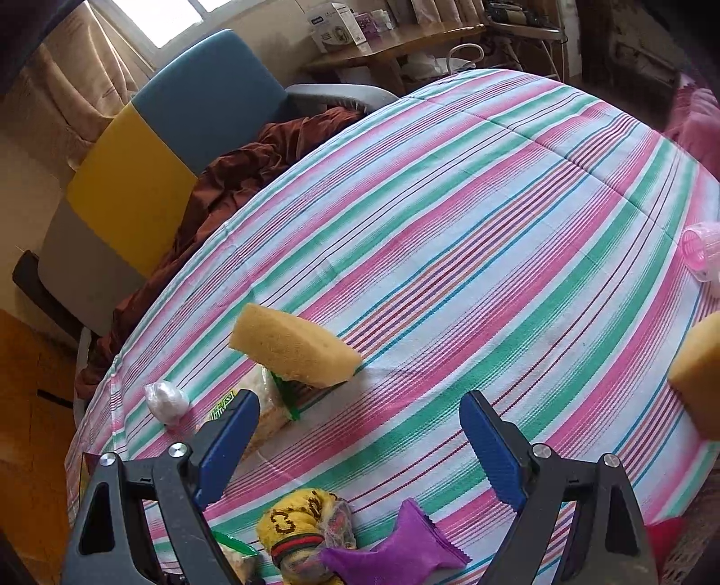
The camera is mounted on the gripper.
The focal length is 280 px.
Operator: What depth would a depth sensor at the camera report for the point at <362, 228>? Reply in plain English.
Robot: Approximately 9.3 inches.
Operator: What's the depth to the point at <420, 468>? Reply in plain English.
Robot: I'd say 5.5 inches.
Operator: Range to the point at <246, 208>? Reply in plain English.
Robot: Estimated at 13.2 inches.
